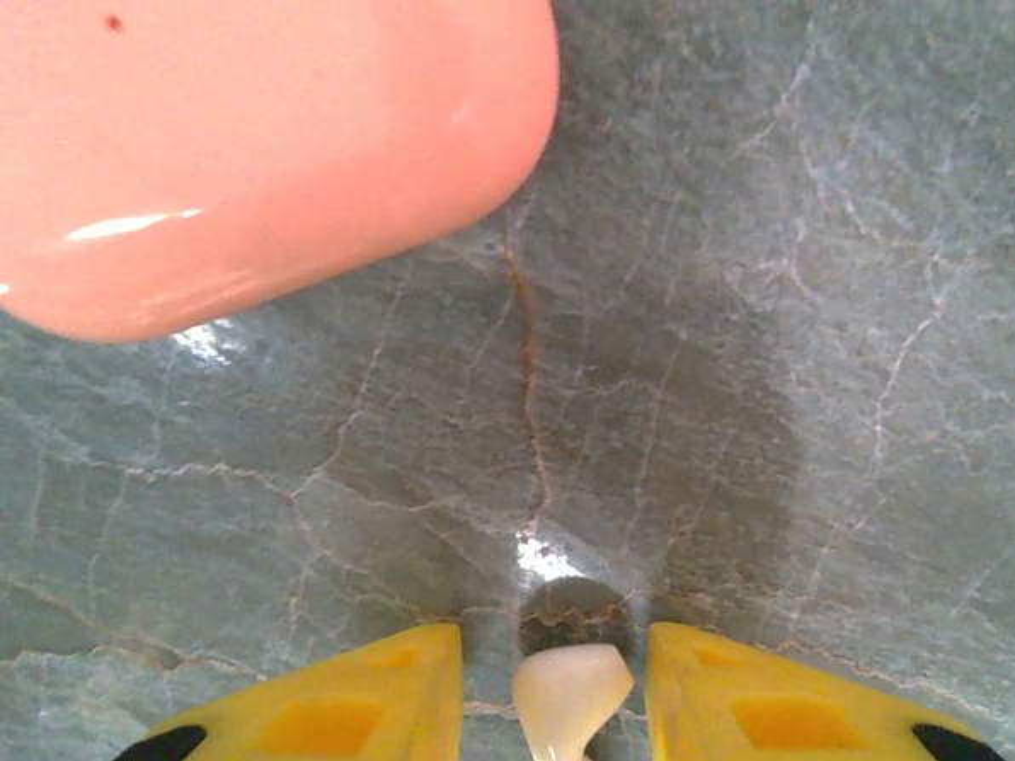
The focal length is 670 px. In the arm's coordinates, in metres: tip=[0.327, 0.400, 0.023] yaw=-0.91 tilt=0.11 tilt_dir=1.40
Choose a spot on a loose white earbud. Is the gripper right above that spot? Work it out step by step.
Loose white earbud: pixel (571, 705)
Going straight down, the gripper lands at: (554, 653)
Error right in the picture ~ 0.003 m
Error up in the picture ~ -0.005 m
Picture right, in the arm's axes = (cos(yaw), sin(yaw)) = (cos(-0.91), sin(-0.91)) = (0.614, -0.790)
Picture up, in the arm's axes = (-sin(yaw), cos(yaw)) = (0.790, 0.614)
Move = error right * picture right + error up * picture up = 0.003 * (0.614, -0.790) + (-0.005) * (0.790, 0.614) = (-0.002, -0.005) m
Goal = tip + move = (0.327, 0.400) + (-0.002, -0.005) = (0.325, 0.395) m
Length of the move = sqrt((-0.002)**2 + (-0.005)**2) = 0.005 m
Lined up (within 0.02 m)? 0.005 < 0.02, so yes
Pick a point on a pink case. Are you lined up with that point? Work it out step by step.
Pink case: pixel (258, 154)
Going straight down, the gripper lands at: (554, 653)
Error right in the picture ~ -0.022 m
Error up in the picture ~ 0.066 m
Picture right, in the arm's axes = (cos(yaw), sin(yaw)) = (cos(-0.91), sin(-0.91)) = (0.614, -0.790)
Picture up, in the arm's axes = (-sin(yaw), cos(yaw)) = (0.790, 0.614)
Move = error right * picture right + error up * picture up = -0.022 * (0.614, -0.790) + 0.066 * (0.790, 0.614) = (0.039, 0.058) m
Goal = tip + move = (0.327, 0.400) + (0.039, 0.058) = (0.366, 0.458) m
Length of the move = sqrt(0.039**2 + 0.058**2) = 0.070 m
Lined up (within 0.02 m)? 0.070 >= 0.02, so no
